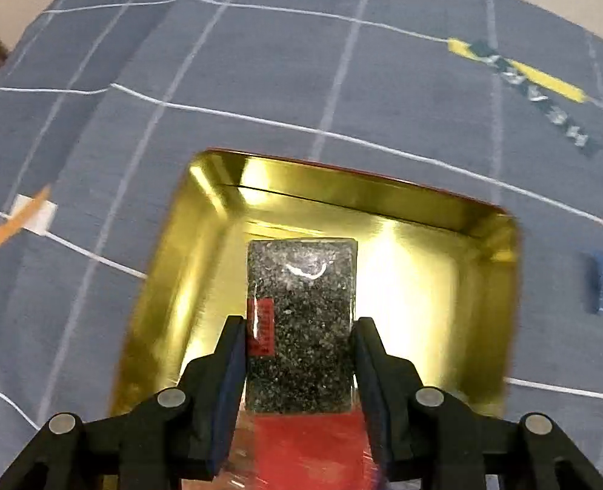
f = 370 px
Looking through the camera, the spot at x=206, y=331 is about 21 centimetres away.
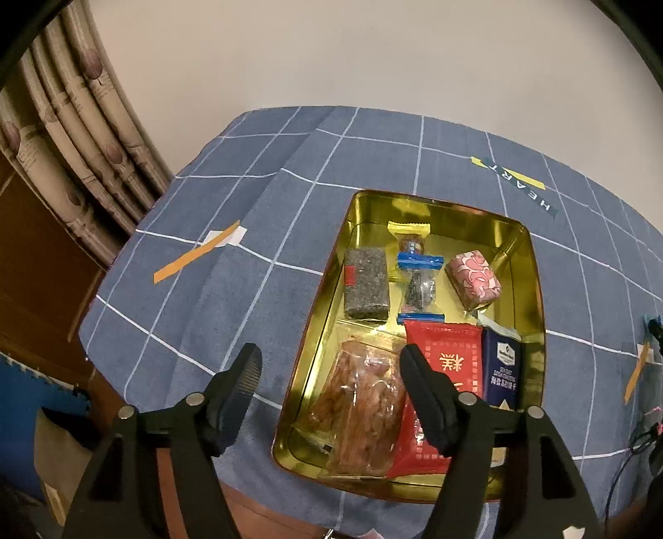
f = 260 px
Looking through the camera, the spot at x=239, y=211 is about 30 centimetres away.
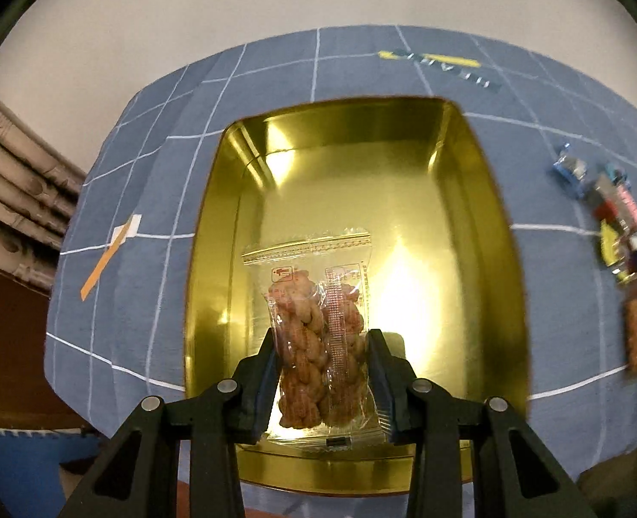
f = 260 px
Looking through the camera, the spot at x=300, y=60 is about 28 centimetres away.
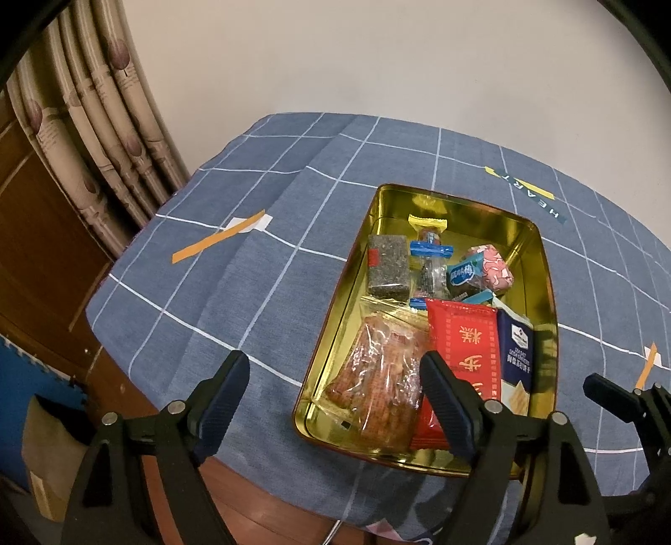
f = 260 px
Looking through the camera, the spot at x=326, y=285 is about 24 centimetres away.
